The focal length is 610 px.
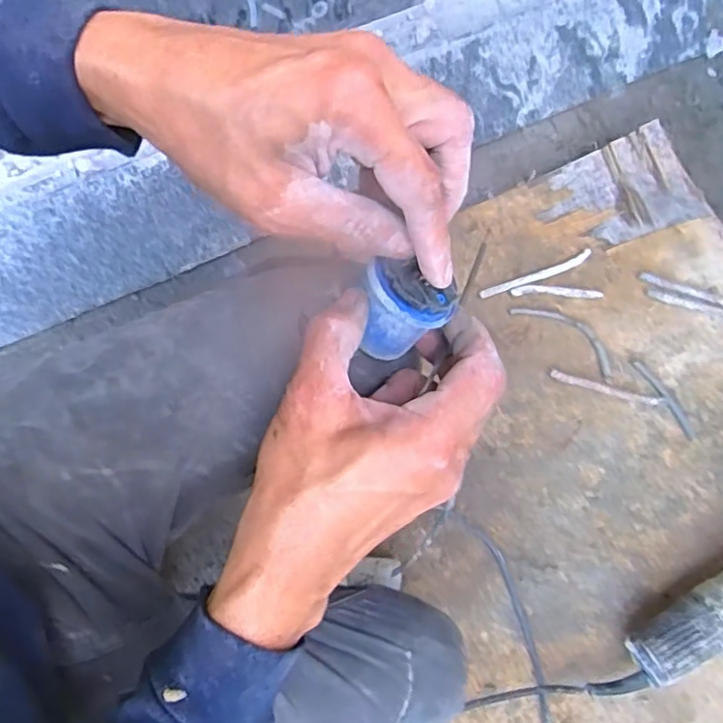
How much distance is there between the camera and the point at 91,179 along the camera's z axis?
763mm

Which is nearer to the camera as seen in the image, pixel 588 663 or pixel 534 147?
pixel 588 663

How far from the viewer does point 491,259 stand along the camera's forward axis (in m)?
0.850

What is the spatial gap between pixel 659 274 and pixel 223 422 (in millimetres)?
711

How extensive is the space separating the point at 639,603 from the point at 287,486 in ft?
1.947

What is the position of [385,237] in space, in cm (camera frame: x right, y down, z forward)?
(1.0, -5.5, 27.1)

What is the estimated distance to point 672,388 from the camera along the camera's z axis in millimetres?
788

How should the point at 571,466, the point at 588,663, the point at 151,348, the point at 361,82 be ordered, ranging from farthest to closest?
the point at 571,466 > the point at 588,663 > the point at 151,348 > the point at 361,82

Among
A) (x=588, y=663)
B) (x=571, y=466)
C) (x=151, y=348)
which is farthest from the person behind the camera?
(x=571, y=466)

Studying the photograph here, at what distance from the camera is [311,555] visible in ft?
0.861

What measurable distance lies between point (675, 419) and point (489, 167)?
0.436 metres

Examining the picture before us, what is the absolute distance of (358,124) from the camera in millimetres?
229

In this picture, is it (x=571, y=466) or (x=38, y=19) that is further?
(x=571, y=466)

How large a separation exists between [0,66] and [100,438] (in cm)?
19.2

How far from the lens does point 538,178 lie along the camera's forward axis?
89.4cm

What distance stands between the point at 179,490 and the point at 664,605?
578mm

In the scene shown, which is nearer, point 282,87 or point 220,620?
point 282,87

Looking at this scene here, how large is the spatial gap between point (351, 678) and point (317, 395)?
0.314 metres

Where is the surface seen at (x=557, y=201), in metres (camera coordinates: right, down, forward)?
(0.282, -0.231, 0.885)

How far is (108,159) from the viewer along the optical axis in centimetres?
76.4

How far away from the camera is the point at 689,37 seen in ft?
3.109

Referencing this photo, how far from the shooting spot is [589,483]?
2.445 ft

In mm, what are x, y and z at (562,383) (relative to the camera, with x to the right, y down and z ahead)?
(257, 28, 787)
